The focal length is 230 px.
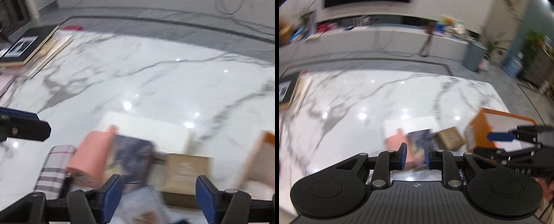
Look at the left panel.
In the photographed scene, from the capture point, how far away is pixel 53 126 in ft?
1.469

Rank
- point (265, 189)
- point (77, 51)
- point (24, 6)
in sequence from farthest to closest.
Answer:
point (24, 6) → point (77, 51) → point (265, 189)

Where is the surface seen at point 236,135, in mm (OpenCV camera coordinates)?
(160, 37, 348)

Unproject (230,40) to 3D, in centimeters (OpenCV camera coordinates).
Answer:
(57.8, -45.8, 132.1)

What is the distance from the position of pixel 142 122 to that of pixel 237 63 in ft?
0.908

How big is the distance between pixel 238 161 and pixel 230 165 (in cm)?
1.5

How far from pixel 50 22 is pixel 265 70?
231.7cm

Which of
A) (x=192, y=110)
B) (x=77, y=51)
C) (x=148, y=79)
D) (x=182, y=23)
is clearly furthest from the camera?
(x=182, y=23)

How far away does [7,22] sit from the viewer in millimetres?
2311

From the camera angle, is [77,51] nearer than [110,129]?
No

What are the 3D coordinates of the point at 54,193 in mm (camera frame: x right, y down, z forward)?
(-122, 117, 307)

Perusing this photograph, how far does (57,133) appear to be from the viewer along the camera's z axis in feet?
1.413

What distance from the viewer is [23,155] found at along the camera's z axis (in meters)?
0.409

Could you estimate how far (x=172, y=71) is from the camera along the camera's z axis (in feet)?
1.624

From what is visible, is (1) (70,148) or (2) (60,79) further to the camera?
(2) (60,79)

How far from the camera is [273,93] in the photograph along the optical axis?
395mm

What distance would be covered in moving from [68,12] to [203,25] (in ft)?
5.132

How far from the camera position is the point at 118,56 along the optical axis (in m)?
0.584

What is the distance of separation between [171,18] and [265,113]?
1.487m

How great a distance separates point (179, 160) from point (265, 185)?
0.118 metres

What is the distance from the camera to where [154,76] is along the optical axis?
49.4 centimetres

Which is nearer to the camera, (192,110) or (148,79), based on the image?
(192,110)

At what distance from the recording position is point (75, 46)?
679 mm
